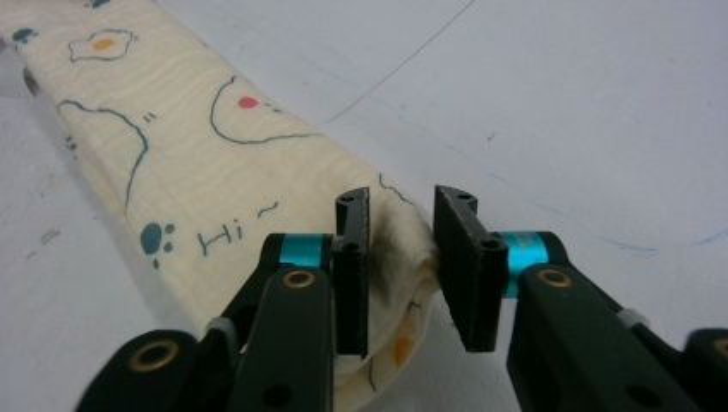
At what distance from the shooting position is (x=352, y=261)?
0.067m

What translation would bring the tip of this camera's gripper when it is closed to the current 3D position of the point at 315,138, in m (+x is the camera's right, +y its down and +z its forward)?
(-0.025, -0.029, 0.014)

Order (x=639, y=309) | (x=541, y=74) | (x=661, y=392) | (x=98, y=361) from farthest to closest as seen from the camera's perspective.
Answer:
(x=541, y=74) → (x=98, y=361) → (x=639, y=309) → (x=661, y=392)

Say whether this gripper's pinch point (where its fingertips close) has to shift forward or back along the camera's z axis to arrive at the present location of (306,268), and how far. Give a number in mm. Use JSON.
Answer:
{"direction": "back", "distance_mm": 43}

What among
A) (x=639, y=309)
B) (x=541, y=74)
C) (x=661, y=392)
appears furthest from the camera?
(x=541, y=74)

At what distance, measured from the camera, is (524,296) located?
0.065 meters

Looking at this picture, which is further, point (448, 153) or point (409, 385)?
point (448, 153)

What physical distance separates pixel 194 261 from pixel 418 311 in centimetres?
6.5

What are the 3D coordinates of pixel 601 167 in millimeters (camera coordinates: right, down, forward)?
(80, -13, 125)

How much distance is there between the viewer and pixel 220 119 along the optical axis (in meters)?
0.140

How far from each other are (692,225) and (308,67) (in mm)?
159

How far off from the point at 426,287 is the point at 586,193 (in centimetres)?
7.2

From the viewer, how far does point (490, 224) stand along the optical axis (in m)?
0.122

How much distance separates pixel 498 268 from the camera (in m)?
0.069

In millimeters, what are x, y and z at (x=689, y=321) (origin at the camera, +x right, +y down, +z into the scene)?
(87, 31, 99)

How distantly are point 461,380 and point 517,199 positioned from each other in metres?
0.060

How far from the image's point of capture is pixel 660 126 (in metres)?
0.128

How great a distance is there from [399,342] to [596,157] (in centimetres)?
9.6

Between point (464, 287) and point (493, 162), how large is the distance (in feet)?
0.237

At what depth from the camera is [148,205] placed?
0.120 m

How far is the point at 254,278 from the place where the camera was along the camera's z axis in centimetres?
7.5

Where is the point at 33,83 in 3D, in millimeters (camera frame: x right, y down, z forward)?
(-186, -69, 209)

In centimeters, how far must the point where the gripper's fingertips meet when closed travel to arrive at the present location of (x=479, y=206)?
3.4

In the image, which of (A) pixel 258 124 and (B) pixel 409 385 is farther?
(A) pixel 258 124

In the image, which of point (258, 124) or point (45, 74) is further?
point (45, 74)

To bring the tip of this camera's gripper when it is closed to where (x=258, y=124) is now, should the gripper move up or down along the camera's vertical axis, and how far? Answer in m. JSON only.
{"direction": "up", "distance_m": 0.036}

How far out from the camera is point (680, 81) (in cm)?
13.5
